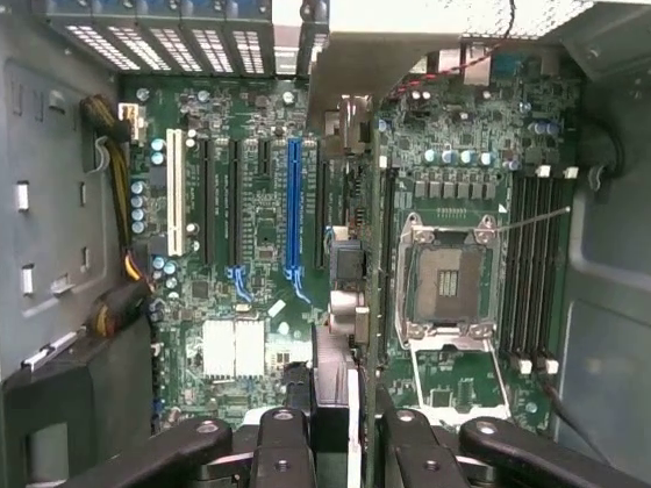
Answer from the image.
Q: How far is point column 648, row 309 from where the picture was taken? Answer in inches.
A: 10.9 inches.
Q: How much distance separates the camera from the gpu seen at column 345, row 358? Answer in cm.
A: 13.5 centimeters.
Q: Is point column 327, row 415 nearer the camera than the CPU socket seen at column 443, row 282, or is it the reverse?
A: Point column 327, row 415.
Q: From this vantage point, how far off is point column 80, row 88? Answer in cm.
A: 25.5 centimeters.
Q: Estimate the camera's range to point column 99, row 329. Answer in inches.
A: 10.2 inches.
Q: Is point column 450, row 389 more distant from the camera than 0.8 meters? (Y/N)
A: N.
